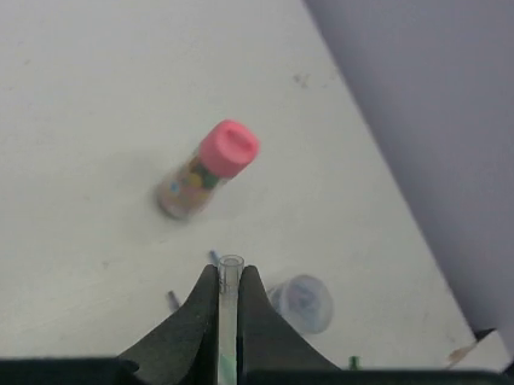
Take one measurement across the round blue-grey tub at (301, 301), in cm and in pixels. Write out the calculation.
True size ≈ 6.1 cm
Opposite edges: (290, 277), (318, 333)
Size in the image = √((318 - 290)² + (333 - 277)²) = 63 px
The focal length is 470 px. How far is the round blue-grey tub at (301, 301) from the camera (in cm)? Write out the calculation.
Distance from the camera = focal length · true size / size in the image = 470 · 6.1 / 63 = 45.5 cm
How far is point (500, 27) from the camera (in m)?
0.596
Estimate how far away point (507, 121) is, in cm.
61.5
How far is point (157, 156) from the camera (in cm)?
49.2
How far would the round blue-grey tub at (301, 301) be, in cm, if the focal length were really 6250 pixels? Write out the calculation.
Distance from the camera = focal length · true size / size in the image = 6250 · 6.1 / 63 = 605.2 cm
